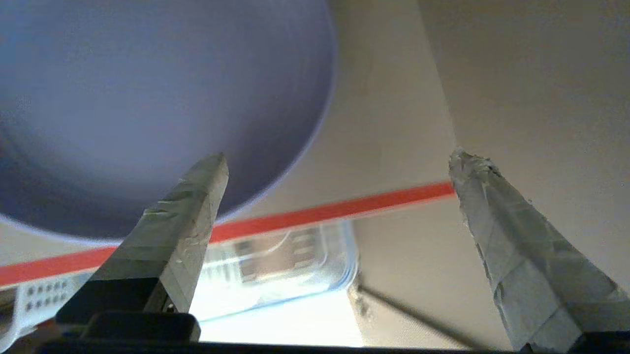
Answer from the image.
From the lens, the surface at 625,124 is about 11 cm away.
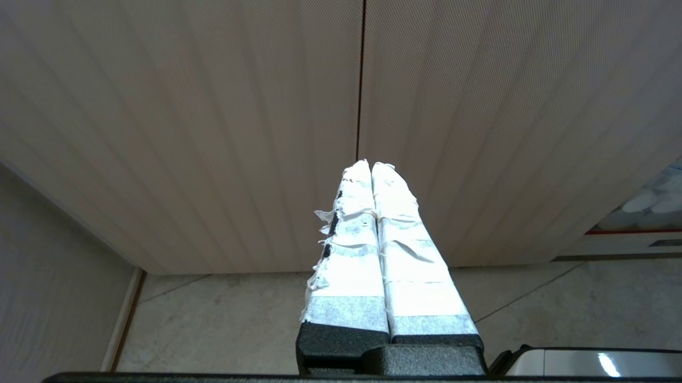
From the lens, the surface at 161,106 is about 34 cm away.
